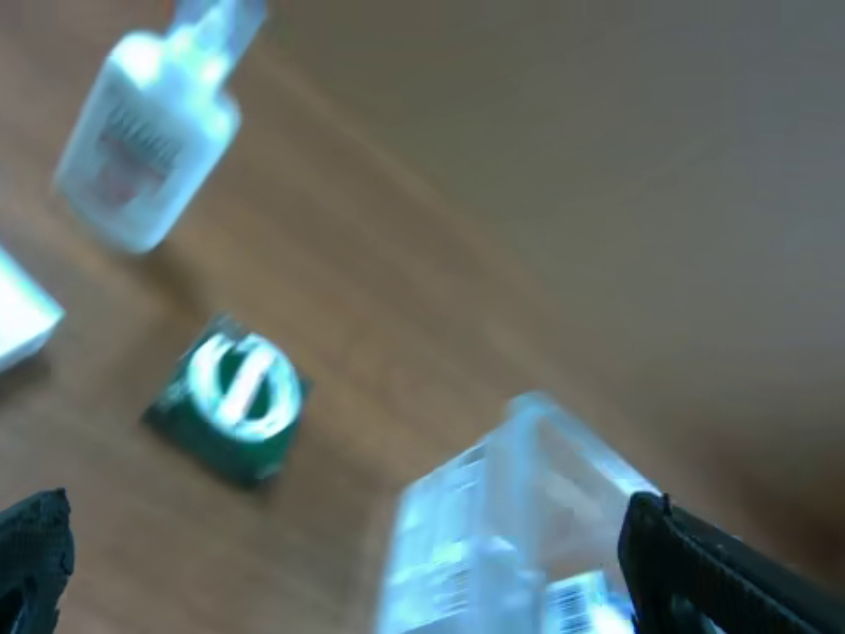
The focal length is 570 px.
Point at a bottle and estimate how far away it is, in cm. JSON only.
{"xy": [159, 120], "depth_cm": 24.8}
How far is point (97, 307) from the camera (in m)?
0.27
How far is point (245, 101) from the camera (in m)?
0.47
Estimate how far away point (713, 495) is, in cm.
66.4
